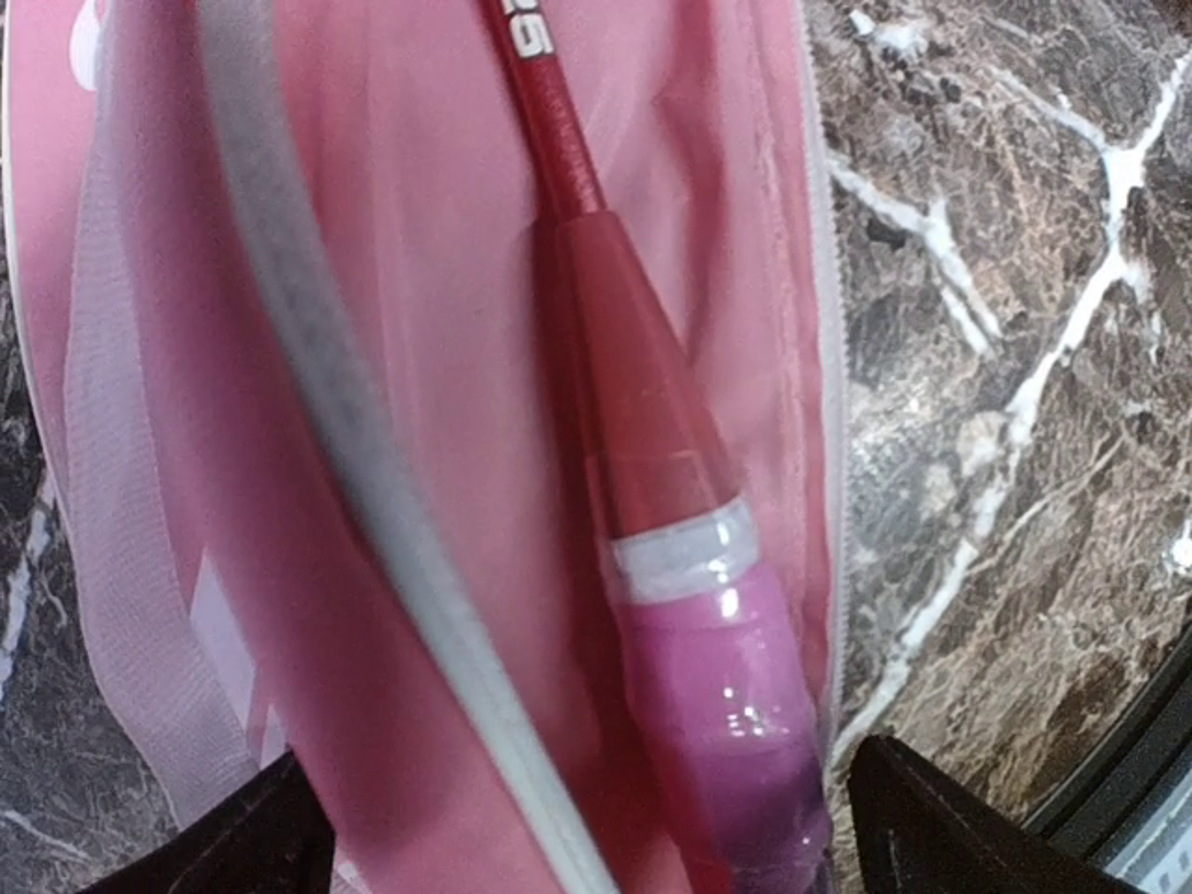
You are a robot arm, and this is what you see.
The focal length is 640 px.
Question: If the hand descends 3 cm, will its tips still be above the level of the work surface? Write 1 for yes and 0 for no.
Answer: 0

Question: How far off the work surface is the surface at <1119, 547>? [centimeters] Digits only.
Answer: 0

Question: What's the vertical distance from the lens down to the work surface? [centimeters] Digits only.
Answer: 11

